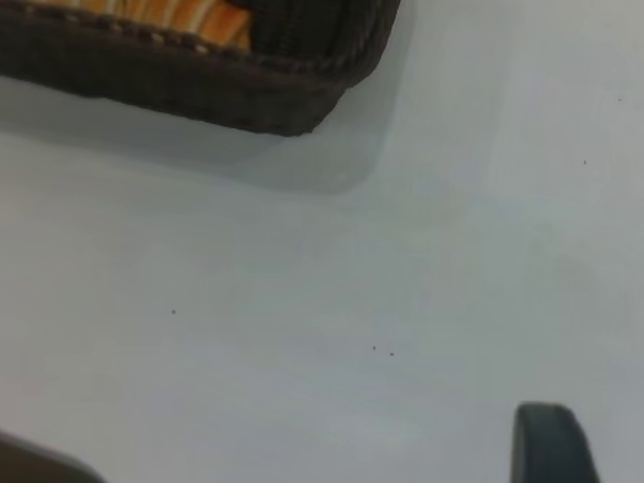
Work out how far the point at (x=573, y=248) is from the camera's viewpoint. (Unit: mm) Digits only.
495
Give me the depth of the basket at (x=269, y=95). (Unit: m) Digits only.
0.458
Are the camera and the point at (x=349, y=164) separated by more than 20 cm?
Yes
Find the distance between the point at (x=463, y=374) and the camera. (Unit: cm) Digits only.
45.6
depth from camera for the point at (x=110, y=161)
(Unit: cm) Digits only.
51.8
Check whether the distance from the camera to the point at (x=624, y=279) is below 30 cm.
No
